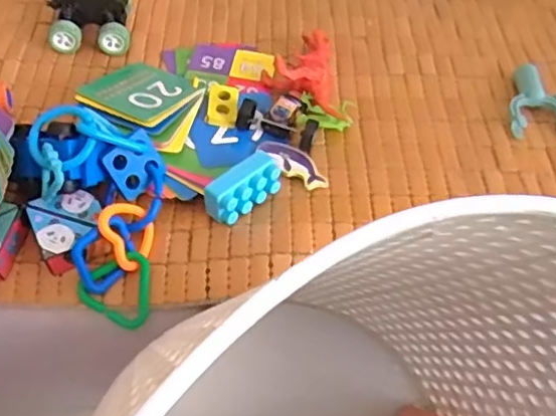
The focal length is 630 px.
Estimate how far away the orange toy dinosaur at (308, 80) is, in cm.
64.4
